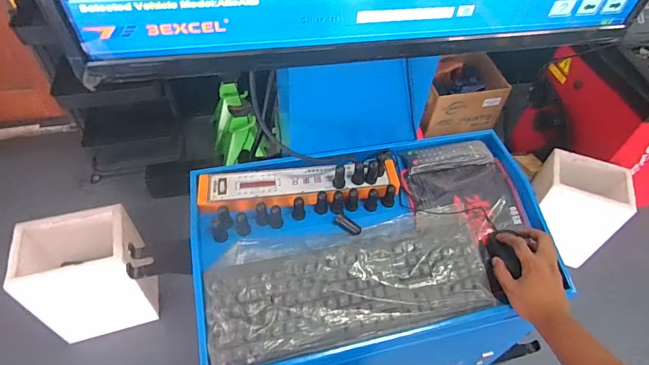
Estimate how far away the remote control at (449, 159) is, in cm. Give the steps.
Edge pixels: (407, 163), (491, 151)
Actual size across the line of sight ≈ 16.6 cm
Size in the image = √((491 − 407)² + (163 − 151)²) = 85 px
Focal length ≈ 410 px
Distance = focal length × actual size / size in the image = 410 × 16.6 / 85 = 80.1 cm
